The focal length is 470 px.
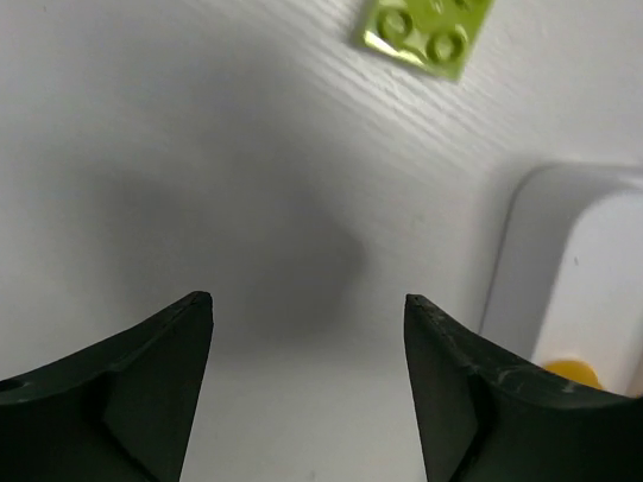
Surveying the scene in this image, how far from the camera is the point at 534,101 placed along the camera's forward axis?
0.530 ft

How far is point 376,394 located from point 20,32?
0.185 m

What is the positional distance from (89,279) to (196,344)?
6.5 cm

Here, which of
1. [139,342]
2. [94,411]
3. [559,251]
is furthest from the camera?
[559,251]

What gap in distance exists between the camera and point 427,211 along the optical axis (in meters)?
0.173

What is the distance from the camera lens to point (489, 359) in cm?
9.0

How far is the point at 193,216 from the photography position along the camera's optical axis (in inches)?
6.54

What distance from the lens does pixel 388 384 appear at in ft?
0.664

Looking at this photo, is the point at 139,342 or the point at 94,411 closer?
the point at 94,411

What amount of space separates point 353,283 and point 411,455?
0.099 meters

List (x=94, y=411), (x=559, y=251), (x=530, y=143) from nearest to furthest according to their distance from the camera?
(x=94, y=411) < (x=559, y=251) < (x=530, y=143)

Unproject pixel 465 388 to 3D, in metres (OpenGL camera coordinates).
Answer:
(0.026, -0.027, -0.083)

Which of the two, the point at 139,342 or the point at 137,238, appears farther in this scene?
the point at 137,238

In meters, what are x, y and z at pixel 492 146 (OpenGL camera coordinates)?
(0.061, 0.034, -0.166)

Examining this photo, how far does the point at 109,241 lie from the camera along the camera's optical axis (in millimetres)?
166

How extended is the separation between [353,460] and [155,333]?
15.0cm

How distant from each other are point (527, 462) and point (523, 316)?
0.113 m

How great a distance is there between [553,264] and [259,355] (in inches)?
4.54

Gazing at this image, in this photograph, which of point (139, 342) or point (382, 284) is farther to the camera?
point (382, 284)

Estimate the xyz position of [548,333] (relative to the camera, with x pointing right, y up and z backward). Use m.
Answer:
(0.097, -0.039, -0.197)

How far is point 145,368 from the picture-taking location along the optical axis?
95 millimetres

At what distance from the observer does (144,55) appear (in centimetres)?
14.6

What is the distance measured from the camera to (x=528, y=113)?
163 millimetres
